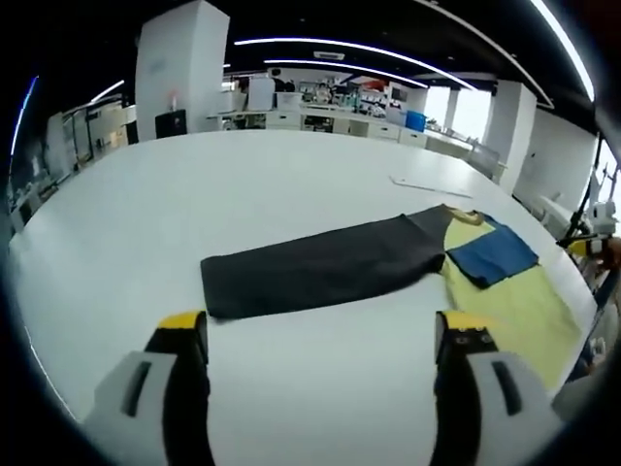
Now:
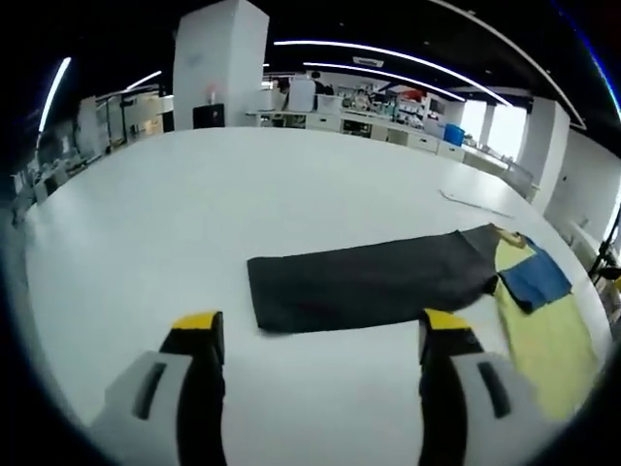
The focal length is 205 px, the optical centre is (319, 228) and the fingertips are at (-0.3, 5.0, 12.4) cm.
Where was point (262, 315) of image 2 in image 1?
[212, 306]
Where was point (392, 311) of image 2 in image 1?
[338, 292]
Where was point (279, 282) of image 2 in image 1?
[230, 277]
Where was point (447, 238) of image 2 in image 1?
[392, 222]
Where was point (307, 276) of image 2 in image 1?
[254, 269]
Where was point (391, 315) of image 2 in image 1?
[337, 296]
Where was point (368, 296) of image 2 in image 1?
[309, 281]
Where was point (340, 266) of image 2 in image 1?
[283, 257]
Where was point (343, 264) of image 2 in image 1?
[286, 255]
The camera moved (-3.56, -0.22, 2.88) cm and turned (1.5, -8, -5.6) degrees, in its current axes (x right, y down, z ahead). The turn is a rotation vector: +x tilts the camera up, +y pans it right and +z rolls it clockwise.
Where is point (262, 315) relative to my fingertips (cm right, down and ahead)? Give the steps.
In image 1: (212, 306)
Lens distortion: too large to triangulate
Estimated depth ≈ 15.8 cm
Right of the camera ≈ -4.9 cm
Down from the camera ≈ 7.4 cm
Offset = (right, down, depth) − fingertips = (-4.9, 7.4, 15.8) − (-0.3, 5.0, 12.4) = (-4.6, 2.4, 3.4) cm
Between the fingers? no
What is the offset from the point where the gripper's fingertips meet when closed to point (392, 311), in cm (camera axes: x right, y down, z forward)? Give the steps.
In image 1: (338, 292)
Lens distortion: too large to triangulate
Estimated depth ≈ 17.3 cm
Right of the camera ≈ 6.9 cm
Down from the camera ≈ 7.8 cm
Offset = (right, down, depth) − fingertips = (6.9, 7.8, 17.3) − (-0.3, 5.0, 12.4) = (7.2, 2.8, 4.9) cm
Between the fingers? no
